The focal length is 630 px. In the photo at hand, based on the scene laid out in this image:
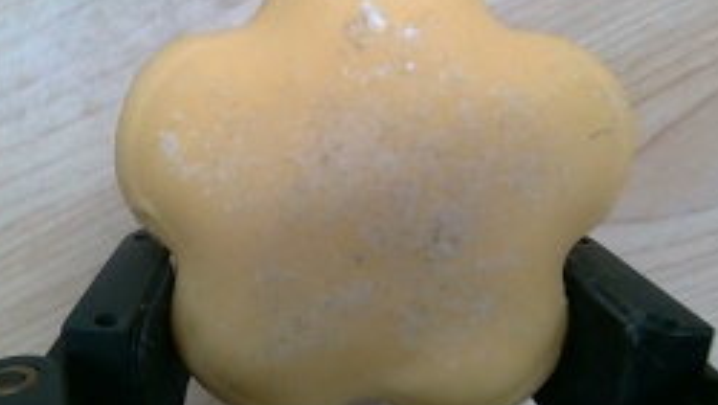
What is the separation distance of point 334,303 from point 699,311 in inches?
3.58

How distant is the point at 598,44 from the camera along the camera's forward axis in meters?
0.126

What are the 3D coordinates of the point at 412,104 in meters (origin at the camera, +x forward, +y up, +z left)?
(0.074, 0.011, -0.006)

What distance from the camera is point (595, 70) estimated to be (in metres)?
0.081

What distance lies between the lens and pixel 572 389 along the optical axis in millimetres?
86

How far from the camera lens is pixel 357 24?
7.4 centimetres

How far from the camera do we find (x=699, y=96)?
12.8cm

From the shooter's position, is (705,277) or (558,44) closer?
(558,44)

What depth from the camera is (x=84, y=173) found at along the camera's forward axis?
0.390 ft

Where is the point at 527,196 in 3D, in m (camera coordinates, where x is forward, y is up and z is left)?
(0.078, 0.000, -0.020)

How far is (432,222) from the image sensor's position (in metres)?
0.076

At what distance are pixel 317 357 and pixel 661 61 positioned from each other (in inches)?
3.62

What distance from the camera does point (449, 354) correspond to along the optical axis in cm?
7.9

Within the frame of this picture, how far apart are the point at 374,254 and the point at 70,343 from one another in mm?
37

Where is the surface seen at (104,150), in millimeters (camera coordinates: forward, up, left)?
(119, 10, 50)

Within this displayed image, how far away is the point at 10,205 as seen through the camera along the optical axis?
118 mm

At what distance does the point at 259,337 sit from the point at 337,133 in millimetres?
26

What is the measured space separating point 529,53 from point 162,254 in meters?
0.055

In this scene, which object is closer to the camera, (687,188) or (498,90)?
(498,90)

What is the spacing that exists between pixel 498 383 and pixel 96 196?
0.084 metres

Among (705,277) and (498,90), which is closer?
(498,90)
